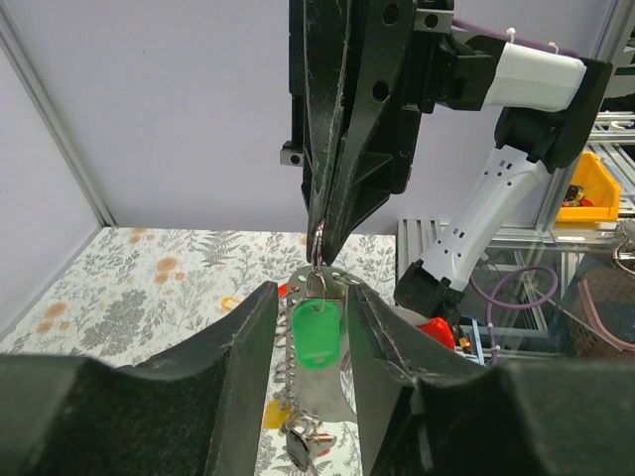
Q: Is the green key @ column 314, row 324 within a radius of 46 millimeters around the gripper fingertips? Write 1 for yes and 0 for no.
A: 1
